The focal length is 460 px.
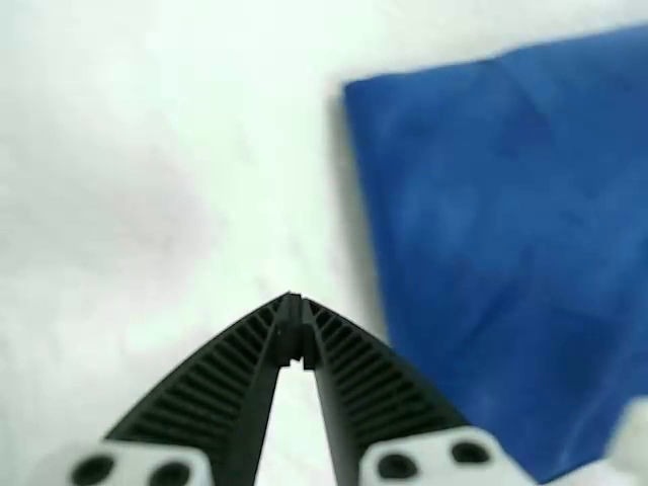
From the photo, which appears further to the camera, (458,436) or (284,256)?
(284,256)

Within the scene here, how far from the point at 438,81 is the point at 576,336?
0.352ft

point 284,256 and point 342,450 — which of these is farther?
point 284,256

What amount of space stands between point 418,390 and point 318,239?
0.089 meters

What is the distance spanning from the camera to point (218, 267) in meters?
0.174

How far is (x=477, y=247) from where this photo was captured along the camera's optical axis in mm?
163

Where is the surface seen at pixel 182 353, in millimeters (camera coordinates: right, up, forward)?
(-55, -44, 179)

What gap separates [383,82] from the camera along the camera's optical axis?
0.511 ft

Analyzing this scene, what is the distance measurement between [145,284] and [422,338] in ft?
0.348

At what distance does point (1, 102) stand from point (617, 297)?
23.5 cm

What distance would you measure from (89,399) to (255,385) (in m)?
0.120

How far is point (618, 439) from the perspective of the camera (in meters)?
0.181

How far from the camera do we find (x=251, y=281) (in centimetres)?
17.5

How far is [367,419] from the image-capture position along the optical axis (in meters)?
0.085

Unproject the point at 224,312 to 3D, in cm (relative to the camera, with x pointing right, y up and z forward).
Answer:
(-3.8, -2.7, 17.7)

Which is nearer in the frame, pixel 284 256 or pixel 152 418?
pixel 152 418

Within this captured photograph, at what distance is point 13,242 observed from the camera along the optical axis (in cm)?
17.2

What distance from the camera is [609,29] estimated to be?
0.535 feet

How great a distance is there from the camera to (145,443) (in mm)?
78

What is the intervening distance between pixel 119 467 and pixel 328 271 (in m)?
0.113

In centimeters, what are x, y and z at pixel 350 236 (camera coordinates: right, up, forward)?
(1.0, 0.2, 17.3)
